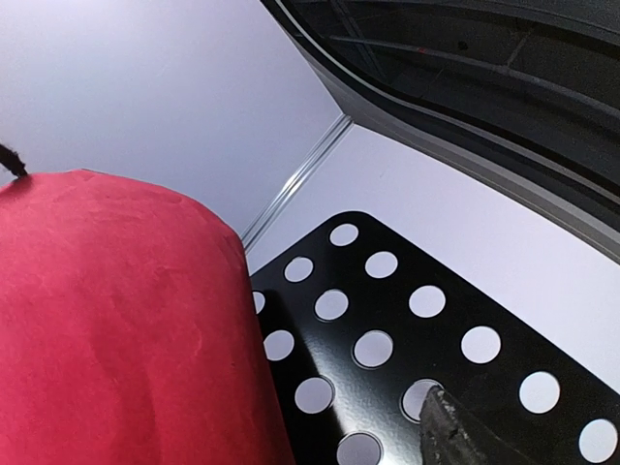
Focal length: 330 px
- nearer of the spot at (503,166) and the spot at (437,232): the spot at (437,232)
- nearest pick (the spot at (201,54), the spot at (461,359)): the spot at (461,359)
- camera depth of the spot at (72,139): 464 mm
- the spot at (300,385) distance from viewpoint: 183 mm
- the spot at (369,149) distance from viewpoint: 746 mm
